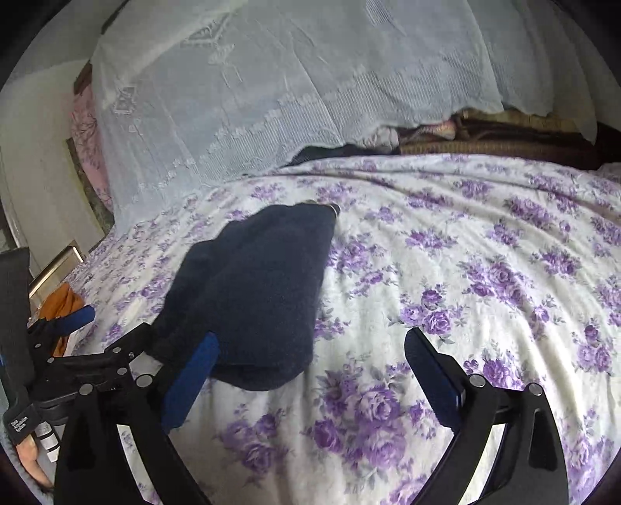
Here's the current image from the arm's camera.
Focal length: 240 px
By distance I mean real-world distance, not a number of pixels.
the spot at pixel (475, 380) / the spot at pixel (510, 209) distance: 10.7 inches
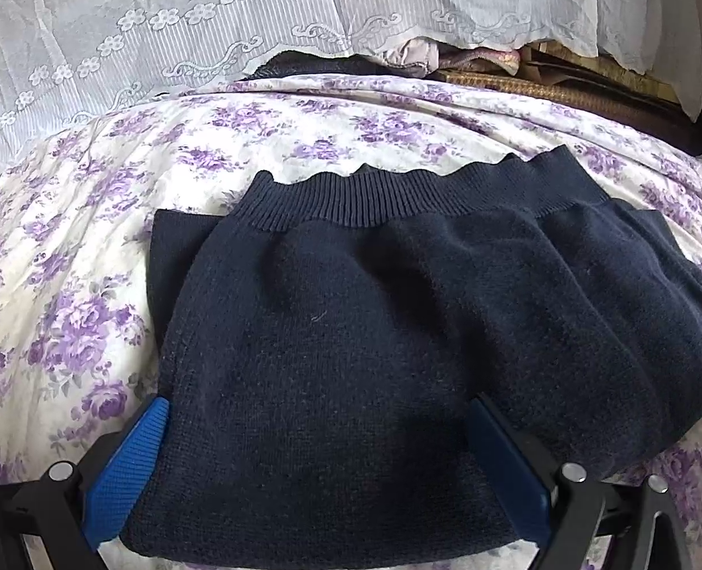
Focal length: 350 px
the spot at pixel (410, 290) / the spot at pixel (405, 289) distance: 0.1 inches
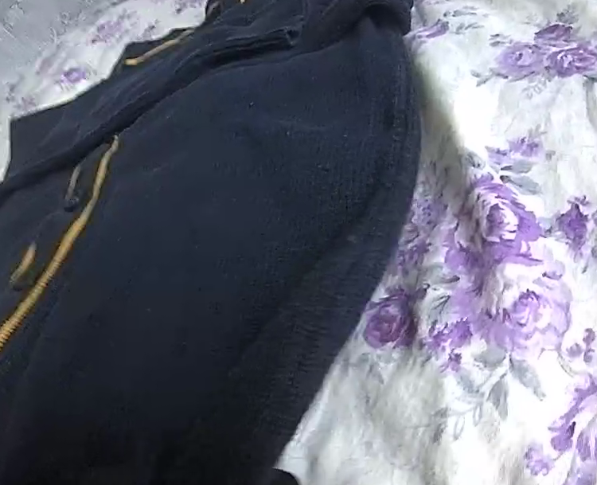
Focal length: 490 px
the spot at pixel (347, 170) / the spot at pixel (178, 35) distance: 11.6 inches
